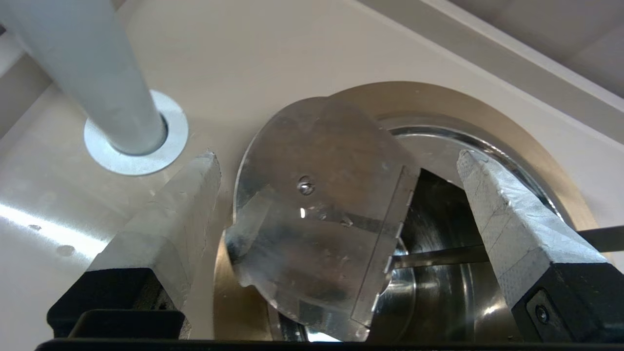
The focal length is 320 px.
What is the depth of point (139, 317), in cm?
6.2
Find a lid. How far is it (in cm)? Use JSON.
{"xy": [328, 172], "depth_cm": 19.1}
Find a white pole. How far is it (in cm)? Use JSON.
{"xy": [70, 33], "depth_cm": 10.3}
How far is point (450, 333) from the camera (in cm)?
21.0
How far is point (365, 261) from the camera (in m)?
0.203
